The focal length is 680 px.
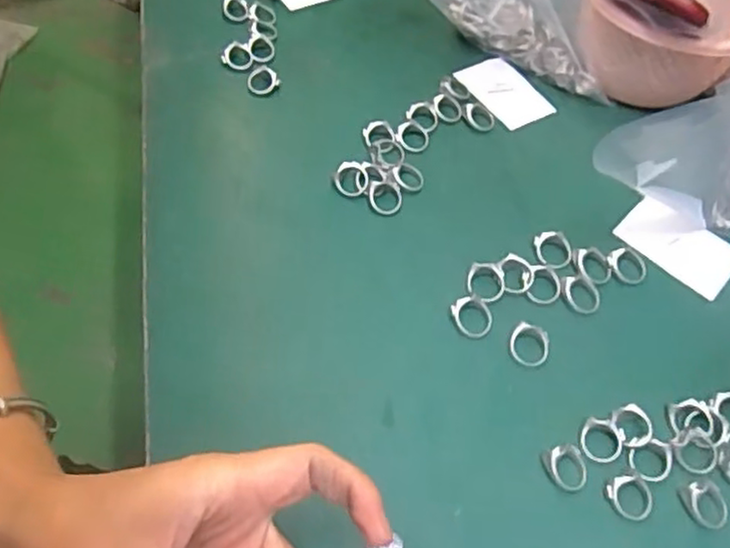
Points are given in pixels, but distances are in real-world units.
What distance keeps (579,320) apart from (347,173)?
0.182 m

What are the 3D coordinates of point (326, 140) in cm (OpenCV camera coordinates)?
(-3.0, -10.1, 50.4)

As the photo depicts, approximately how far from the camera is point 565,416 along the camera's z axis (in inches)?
15.79

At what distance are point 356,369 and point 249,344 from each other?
0.065 metres

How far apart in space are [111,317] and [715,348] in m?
1.123

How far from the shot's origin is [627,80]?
547mm

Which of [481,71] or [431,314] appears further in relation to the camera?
[481,71]

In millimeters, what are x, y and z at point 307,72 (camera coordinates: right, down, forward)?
(-48, -168, 549)

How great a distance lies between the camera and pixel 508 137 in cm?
54.3

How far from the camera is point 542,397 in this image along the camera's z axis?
0.408 metres

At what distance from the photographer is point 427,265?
1.461 ft

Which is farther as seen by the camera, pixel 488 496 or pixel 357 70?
pixel 357 70

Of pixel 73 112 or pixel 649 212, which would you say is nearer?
pixel 649 212

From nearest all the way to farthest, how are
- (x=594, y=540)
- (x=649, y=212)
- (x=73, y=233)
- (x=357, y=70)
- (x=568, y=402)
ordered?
(x=594, y=540), (x=568, y=402), (x=649, y=212), (x=357, y=70), (x=73, y=233)

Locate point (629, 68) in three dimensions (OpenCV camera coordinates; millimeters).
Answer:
(207, -162, 538)

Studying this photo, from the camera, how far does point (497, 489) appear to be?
1.234ft

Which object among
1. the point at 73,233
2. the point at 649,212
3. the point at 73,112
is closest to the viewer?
the point at 649,212

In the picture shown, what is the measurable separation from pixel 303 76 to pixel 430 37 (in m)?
0.127

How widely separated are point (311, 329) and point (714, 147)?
1.047 ft

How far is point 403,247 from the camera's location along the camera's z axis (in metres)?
0.454

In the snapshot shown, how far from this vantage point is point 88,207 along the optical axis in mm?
1323

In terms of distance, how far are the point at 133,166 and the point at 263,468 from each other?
49.71 inches

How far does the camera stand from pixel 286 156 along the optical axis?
19.46 inches
